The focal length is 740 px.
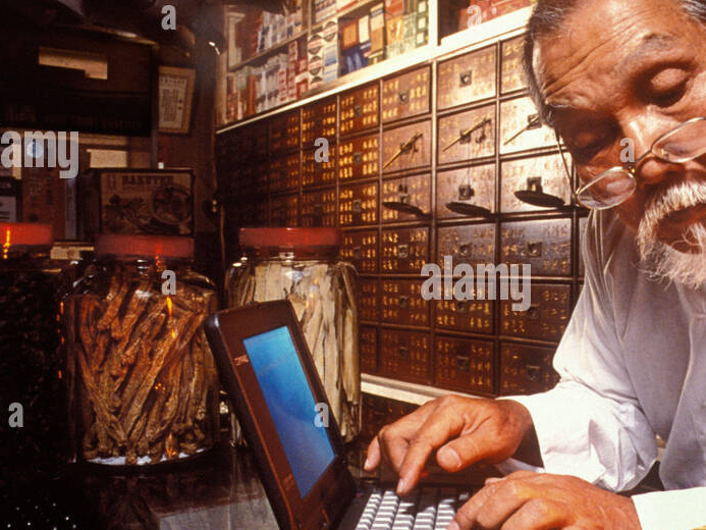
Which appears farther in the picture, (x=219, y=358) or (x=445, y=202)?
(x=445, y=202)

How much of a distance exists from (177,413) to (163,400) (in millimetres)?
28

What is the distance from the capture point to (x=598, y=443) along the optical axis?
3.91 ft

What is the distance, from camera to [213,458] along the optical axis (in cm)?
111

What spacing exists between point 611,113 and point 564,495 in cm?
48

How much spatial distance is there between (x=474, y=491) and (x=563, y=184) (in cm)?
180

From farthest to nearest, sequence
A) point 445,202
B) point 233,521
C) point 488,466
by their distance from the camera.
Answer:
point 445,202 → point 488,466 → point 233,521

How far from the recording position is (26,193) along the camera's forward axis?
1.39 meters

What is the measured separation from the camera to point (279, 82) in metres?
4.24

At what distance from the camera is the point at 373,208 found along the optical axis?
10.8 feet

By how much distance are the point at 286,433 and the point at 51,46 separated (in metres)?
1.19

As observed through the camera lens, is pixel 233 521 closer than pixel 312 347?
Yes

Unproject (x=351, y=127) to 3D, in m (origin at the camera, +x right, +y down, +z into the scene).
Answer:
(0.01, -0.62, 3.50)

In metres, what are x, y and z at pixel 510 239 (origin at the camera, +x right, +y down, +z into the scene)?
(0.57, -0.09, 2.64)

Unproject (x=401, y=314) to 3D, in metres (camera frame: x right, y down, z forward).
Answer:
(0.22, 0.22, 3.23)

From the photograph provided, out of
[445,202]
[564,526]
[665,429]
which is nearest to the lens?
[564,526]

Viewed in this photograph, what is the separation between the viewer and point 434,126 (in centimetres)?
302

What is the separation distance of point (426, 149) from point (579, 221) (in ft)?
2.85

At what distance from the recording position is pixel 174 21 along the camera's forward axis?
1433 mm

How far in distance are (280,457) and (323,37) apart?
3.55 meters

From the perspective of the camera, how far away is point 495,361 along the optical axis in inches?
107

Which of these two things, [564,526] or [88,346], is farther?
[88,346]

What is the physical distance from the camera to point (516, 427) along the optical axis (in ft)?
3.29
